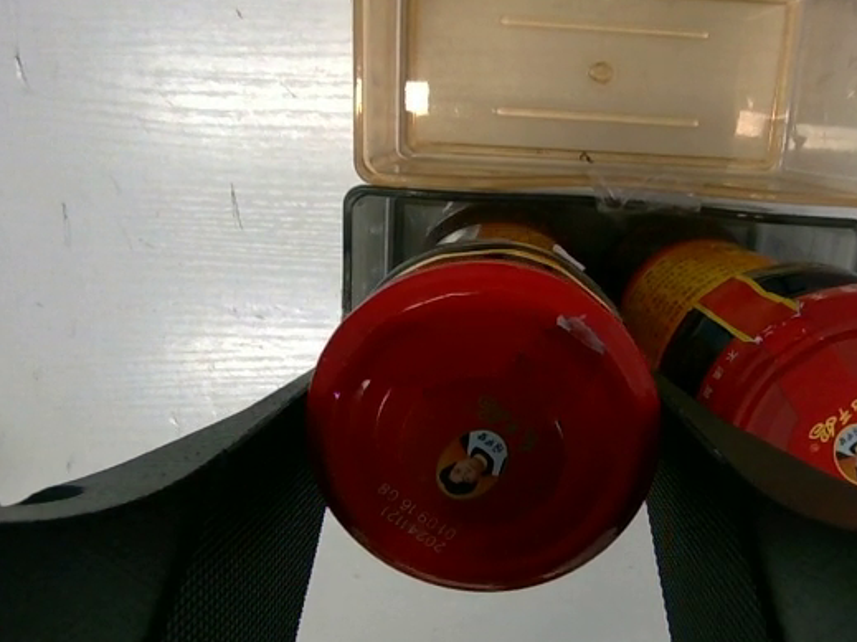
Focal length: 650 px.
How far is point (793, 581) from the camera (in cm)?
6.5
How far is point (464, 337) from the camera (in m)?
0.106
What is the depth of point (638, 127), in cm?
24.5
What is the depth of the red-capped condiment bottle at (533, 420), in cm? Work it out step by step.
True size ≈ 6.0 cm
Opposite edges: (309, 420), (658, 420)
Apparent size = 658 - 309 = 349 px
Depth = focal length * true size / apparent size = 650 * 6.0 / 349 = 11.2 cm
